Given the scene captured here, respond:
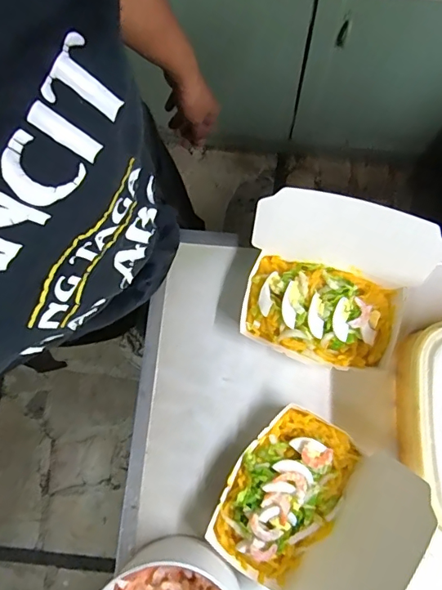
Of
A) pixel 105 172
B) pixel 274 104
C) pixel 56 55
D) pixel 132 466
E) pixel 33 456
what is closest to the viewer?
pixel 56 55

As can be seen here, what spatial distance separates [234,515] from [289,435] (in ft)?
0.34

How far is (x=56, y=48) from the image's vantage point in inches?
8.18

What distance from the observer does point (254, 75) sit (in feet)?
3.53

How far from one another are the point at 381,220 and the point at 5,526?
4.133 feet

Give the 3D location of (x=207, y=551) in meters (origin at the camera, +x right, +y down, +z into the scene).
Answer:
(-0.015, 0.291, 0.539)

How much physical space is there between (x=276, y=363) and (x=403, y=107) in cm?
82.4

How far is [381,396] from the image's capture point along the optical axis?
55.6 centimetres

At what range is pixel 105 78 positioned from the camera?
22.7cm

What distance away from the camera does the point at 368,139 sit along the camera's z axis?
3.905 feet

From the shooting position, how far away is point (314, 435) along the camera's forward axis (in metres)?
0.53

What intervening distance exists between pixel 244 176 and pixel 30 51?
4.020 feet

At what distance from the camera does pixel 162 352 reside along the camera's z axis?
584 millimetres

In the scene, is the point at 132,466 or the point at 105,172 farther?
the point at 132,466

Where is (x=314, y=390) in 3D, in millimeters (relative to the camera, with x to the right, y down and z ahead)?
(112, 114, 552)

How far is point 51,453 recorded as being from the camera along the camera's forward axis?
1277 millimetres

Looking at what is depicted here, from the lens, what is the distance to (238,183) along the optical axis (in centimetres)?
137.2

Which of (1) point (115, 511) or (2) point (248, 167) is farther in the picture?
(2) point (248, 167)

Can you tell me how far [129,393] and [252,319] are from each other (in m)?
0.79

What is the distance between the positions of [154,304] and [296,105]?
771 mm

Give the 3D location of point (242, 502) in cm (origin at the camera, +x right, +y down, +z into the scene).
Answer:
(2.4, 22.7, 51.6)

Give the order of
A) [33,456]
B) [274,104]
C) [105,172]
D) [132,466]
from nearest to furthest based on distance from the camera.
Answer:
[105,172] → [132,466] → [274,104] → [33,456]
